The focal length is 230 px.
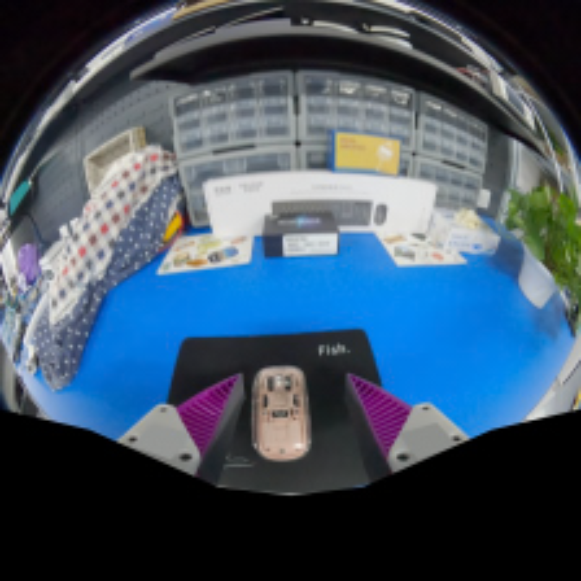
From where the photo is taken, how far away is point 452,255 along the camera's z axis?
1.436 feet

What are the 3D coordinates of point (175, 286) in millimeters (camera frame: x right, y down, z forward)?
(-224, -6, 398)

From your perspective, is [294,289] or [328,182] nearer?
[294,289]

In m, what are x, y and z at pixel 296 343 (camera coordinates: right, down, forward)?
(0.008, 0.071, 0.293)

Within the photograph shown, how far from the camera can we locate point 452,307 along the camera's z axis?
32.1 centimetres

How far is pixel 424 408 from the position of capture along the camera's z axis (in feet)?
0.294

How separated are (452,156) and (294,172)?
1.481 feet

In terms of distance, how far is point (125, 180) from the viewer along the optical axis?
37.1 cm

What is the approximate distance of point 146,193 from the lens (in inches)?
17.22

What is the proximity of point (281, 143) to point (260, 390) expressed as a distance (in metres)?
0.475

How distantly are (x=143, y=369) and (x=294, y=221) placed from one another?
38.2cm

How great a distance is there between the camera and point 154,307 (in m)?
0.359

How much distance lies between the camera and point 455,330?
28.5 cm

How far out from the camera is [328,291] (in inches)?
14.45

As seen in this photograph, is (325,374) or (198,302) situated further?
(198,302)

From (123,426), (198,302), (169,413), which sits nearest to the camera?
(169,413)

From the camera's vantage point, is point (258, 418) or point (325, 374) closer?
point (258, 418)

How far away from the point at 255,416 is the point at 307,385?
0.232ft

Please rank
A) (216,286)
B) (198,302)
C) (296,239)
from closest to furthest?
(198,302) → (216,286) → (296,239)

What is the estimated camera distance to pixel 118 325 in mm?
326

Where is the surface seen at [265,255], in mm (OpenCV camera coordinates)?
(-49, -67, 440)

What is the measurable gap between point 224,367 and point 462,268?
51.3 cm

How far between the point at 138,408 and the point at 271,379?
0.191 metres
